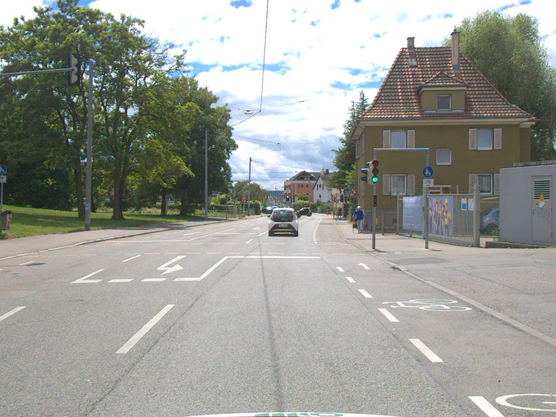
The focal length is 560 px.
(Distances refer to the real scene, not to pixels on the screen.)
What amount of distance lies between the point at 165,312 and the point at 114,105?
43020 millimetres

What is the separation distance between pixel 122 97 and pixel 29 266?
95.1 ft

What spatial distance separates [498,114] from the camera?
1407 inches

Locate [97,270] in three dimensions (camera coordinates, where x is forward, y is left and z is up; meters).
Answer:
(15.15, 4.88, -1.60)

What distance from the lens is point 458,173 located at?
119ft

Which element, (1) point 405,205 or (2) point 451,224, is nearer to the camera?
(2) point 451,224

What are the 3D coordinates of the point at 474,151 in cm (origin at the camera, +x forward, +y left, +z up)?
(3611, -1256, 349)

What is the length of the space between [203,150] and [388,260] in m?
51.3

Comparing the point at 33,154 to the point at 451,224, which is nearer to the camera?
the point at 451,224

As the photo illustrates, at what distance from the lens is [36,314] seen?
28.2ft

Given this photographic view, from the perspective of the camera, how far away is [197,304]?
362 inches

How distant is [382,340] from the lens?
6655mm

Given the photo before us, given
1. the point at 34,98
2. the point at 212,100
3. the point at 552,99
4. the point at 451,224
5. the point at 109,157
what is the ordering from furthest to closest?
the point at 212,100
the point at 552,99
the point at 109,157
the point at 34,98
the point at 451,224

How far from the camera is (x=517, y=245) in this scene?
19727 millimetres

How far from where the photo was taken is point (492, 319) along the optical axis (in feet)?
26.2

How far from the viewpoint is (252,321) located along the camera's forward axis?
25.8 feet

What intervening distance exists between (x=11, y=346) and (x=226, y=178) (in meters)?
63.5

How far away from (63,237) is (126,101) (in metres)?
16.8

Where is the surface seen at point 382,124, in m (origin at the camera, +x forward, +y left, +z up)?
(36.17, -6.71, 5.13)

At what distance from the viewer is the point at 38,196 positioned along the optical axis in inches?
2841

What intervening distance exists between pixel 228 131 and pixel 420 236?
158 ft

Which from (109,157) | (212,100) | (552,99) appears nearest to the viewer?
(109,157)

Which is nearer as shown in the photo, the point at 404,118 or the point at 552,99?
the point at 404,118
